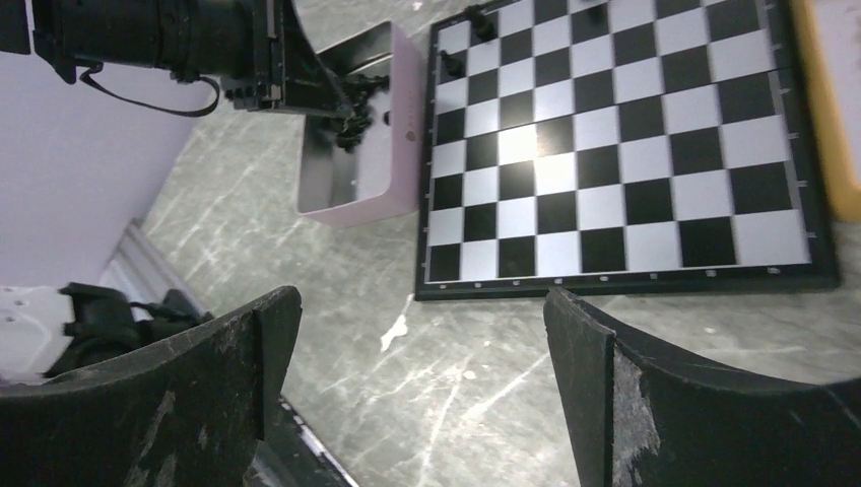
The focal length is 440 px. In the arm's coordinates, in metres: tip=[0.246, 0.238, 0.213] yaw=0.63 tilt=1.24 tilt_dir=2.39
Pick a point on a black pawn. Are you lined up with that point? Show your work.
Black pawn: at (453, 65)
Going straight down, the gripper lands at: (569, 344)
Offset right in the image ≈ -0.079 m
Offset up in the image ≈ 0.258 m
Image right, in the arm's axes = (cos(yaw), sin(yaw)) = (cos(0.63), sin(0.63)) = (0.808, 0.589)
Image up, in the arm's axes = (-sin(yaw), cos(yaw)) = (-0.589, 0.808)
Move = offset right · image right + offset up · image up = -0.079 · (0.808, 0.589) + 0.258 · (-0.589, 0.808) = (-0.216, 0.162) m
Target = tip + move = (0.246, 0.238) + (-0.216, 0.162) = (0.030, 0.400) m
Distance to move = √((-0.216)² + 0.162²) = 0.270 m
Lined up (within 0.02 m)? 0.270 ≥ 0.02, so no
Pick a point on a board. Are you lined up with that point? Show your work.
Board: at (622, 180)
Going straight down, the gripper lands at: (569, 344)
Offset right in the image ≈ 0.051 m
Offset up in the image ≈ 0.111 m
Image right, in the arm's axes = (cos(yaw), sin(yaw)) = (cos(0.63), sin(0.63)) = (0.808, 0.589)
Image up, in the arm's axes = (-sin(yaw), cos(yaw)) = (-0.589, 0.808)
Move = offset right · image right + offset up · image up = 0.051 · (0.808, 0.589) + 0.111 · (-0.589, 0.808) = (-0.024, 0.120) m
Target = tip + move = (0.246, 0.238) + (-0.024, 0.120) = (0.222, 0.358) m
Distance to move = √((-0.024)² + 0.120²) = 0.122 m
Lined up (within 0.02 m)? 0.122 ≥ 0.02, so no
